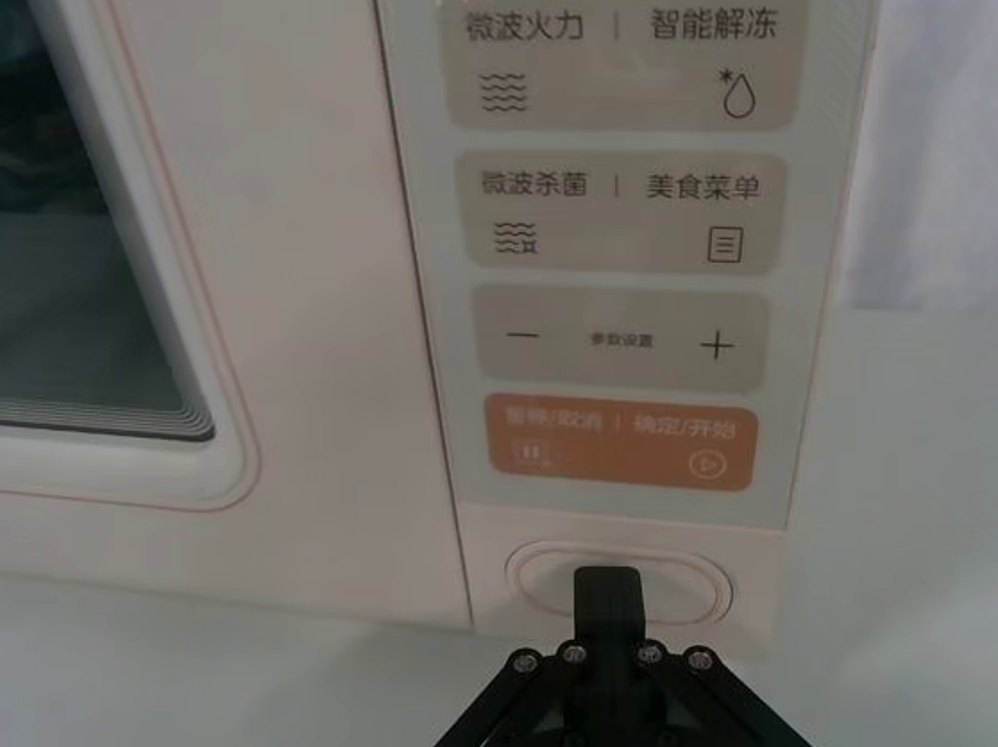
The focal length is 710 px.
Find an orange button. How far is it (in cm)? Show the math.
Pixel: (617, 438)
Edges: (487, 434), (754, 450)
Span in pixels = √((754 − 487)² + (450 − 434)²) = 267 px
Real span ≈ 5.9 cm
Depth = focal length × real span / span in pixels = 710 × 5.9 / 267 = 15.7 cm
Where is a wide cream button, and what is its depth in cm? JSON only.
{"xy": [696, 579], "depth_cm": 17.4}
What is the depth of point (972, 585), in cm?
22.4
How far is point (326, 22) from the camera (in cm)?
11.8
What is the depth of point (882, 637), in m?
0.210
